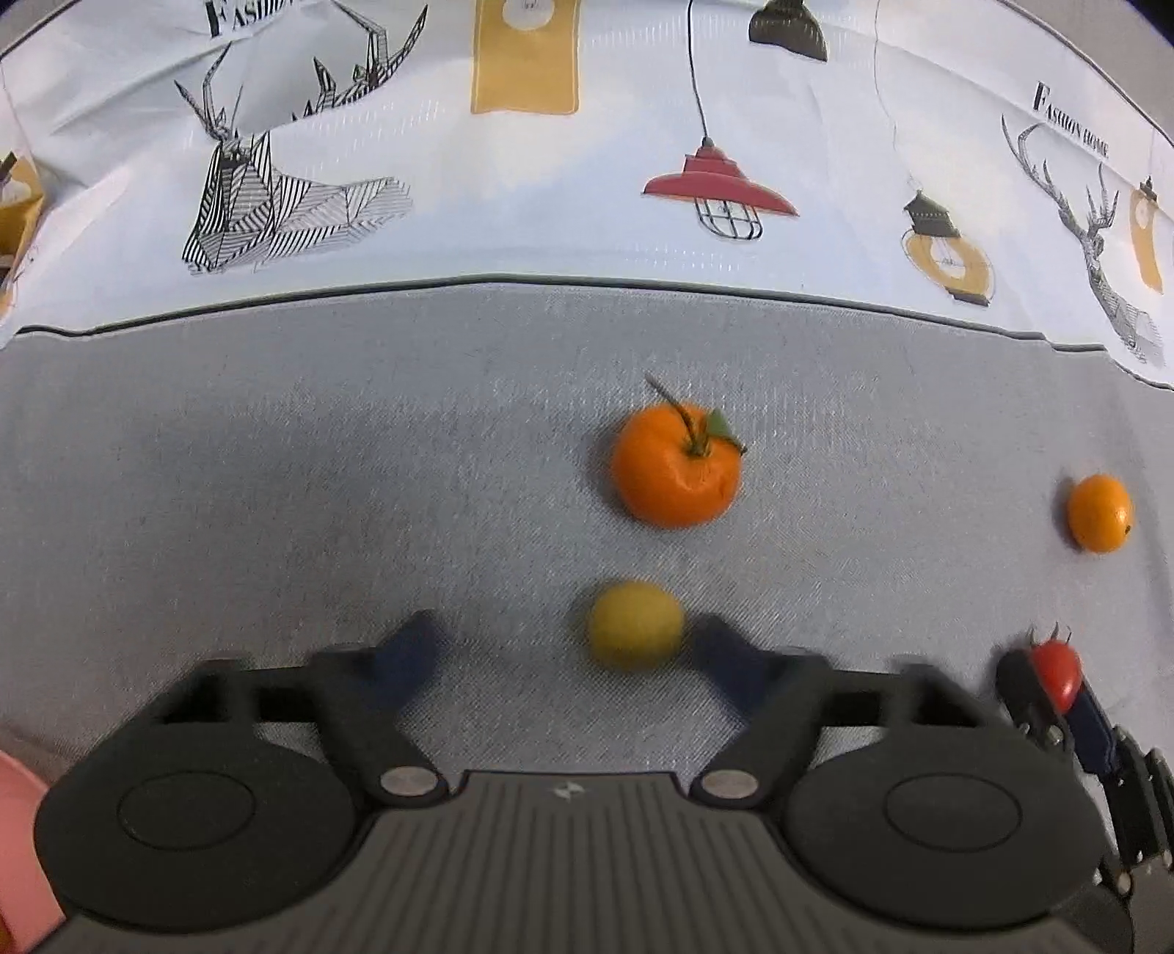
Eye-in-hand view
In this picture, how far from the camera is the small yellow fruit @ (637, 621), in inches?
I'd say 6 in.
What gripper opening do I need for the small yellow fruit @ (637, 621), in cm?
3 cm wide.
